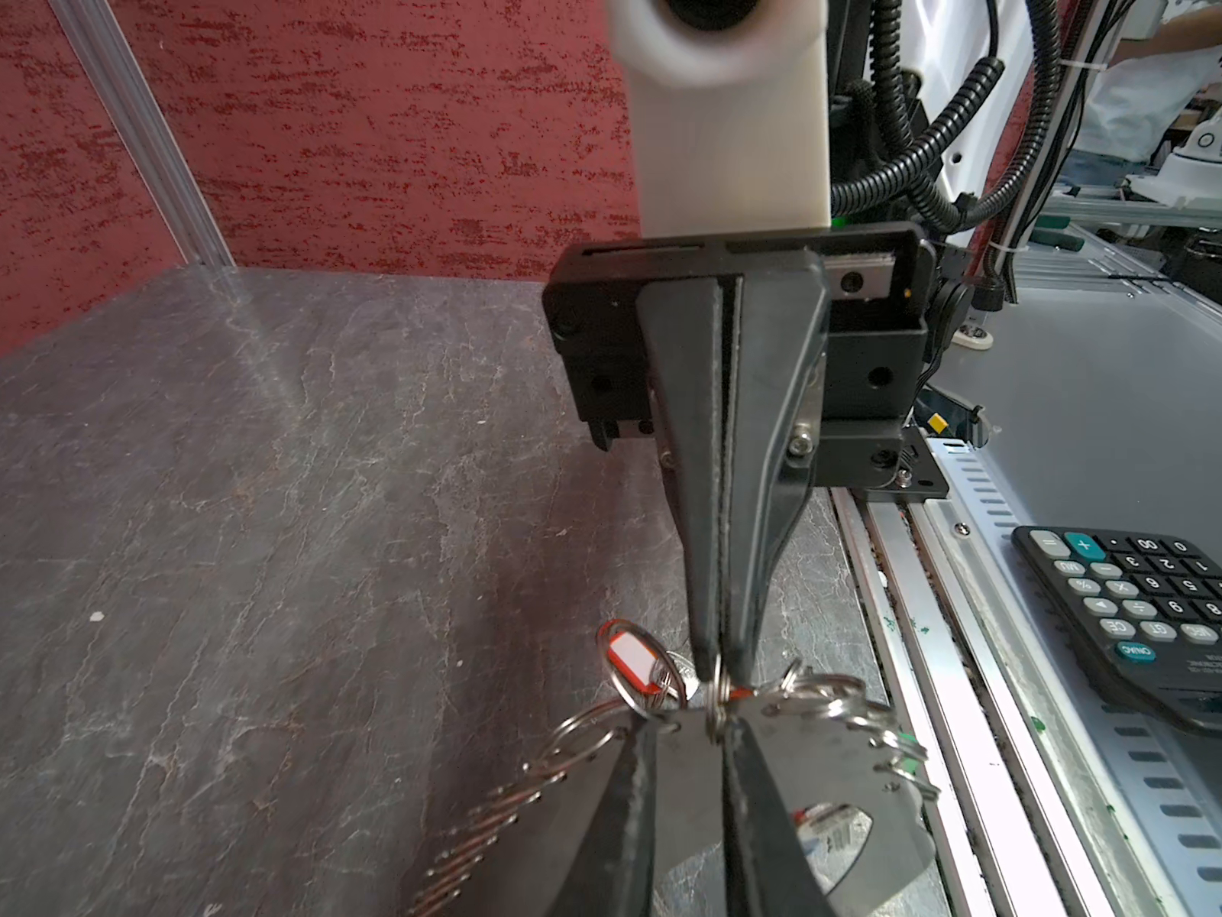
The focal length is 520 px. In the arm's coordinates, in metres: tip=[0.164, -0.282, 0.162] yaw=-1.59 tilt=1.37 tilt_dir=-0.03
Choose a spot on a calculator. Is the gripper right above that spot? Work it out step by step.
Calculator: pixel (1200, 628)
Going straight down, the gripper lands: below the picture
Offset right in the picture ≈ 0.276 m
Offset up in the picture ≈ 0.113 m
Picture right, in the arm's axes = (cos(yaw), sin(yaw)) = (cos(-1.59), sin(-1.59)) = (-0.019, -1.000)
Picture up, in the arm's axes = (-sin(yaw), cos(yaw)) = (1.000, -0.019)
Move = offset right × picture right + offset up × picture up = 0.276 × (-0.019, -1.000) + 0.113 × (1.000, -0.019) = (0.108, -0.278) m
Goal = tip + move = (0.164, -0.282) + (0.108, -0.278) = (0.272, -0.560) m
Distance to move = √(0.108² + (-0.278)²) = 0.298 m
Lined up (within 0.02 m)? 0.298 ≥ 0.02, so no
